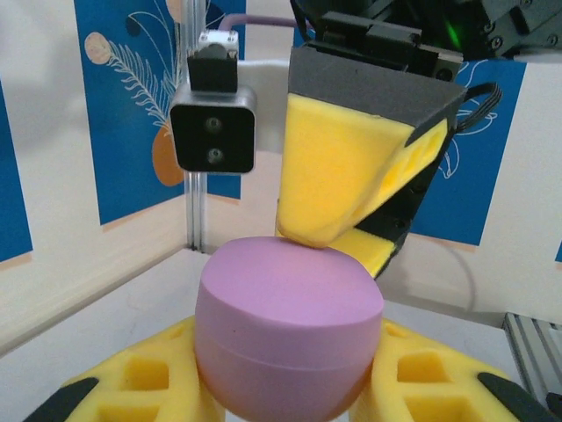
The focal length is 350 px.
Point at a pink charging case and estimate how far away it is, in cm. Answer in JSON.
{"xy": [290, 312], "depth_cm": 6.1}
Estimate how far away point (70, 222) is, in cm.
59.1
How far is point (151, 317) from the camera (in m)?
0.599
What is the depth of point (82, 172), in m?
0.595
